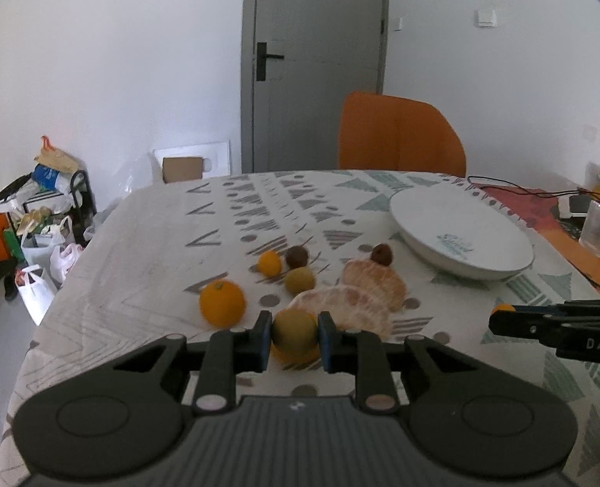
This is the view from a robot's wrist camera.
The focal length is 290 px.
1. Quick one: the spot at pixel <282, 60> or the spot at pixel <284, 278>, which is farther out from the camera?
spot at pixel <282, 60>
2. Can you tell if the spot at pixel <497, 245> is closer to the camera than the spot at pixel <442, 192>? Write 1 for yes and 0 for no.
1
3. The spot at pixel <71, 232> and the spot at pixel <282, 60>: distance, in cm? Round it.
153
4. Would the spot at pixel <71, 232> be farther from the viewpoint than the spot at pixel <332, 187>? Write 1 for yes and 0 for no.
1
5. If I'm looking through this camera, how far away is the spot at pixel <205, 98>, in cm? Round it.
143
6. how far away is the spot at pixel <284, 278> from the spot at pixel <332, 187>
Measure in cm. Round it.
26
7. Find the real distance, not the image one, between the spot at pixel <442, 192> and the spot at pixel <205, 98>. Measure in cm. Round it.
148
